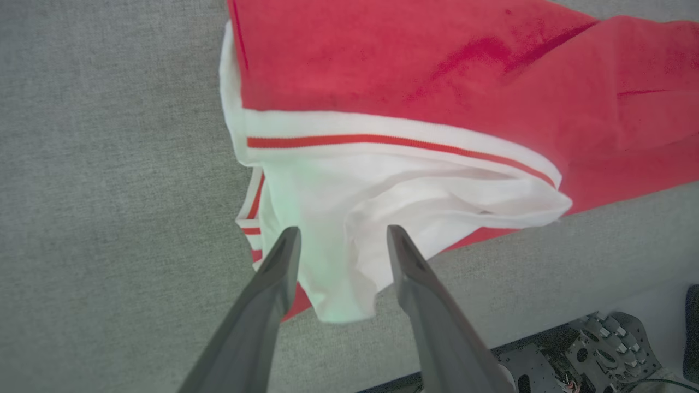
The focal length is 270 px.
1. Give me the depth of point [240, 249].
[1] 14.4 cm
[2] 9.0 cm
[1]
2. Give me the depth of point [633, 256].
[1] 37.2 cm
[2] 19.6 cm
[2]
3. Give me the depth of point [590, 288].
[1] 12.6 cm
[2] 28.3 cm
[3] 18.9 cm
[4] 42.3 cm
[3]
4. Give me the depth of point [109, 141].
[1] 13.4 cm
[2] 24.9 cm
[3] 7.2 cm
[1]
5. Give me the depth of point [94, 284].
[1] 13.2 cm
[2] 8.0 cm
[1]
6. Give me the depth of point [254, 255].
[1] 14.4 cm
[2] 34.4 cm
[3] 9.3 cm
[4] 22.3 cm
[1]
